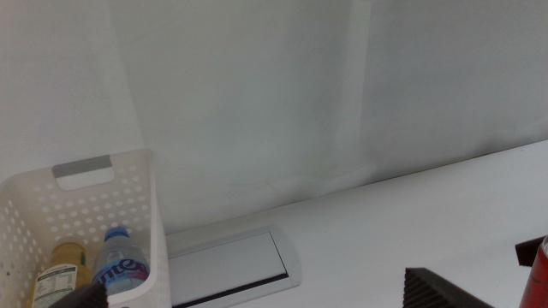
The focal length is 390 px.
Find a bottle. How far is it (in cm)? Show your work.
Position in the image: (121, 266)
Endpoints: (94, 272), (140, 249)
Size in pixels = sqrt((140 - 94)^2 + (272 - 249)^2) = 51 px
Actual size ≈ 5.7 cm
Depth = focal length * actual size / size in pixels = 390 * 5.7 / 51 = 43.6 cm
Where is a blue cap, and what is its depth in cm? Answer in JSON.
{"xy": [116, 231], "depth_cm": 49.8}
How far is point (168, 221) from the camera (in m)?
0.56
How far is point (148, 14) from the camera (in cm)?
41.4
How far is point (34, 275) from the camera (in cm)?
44.9
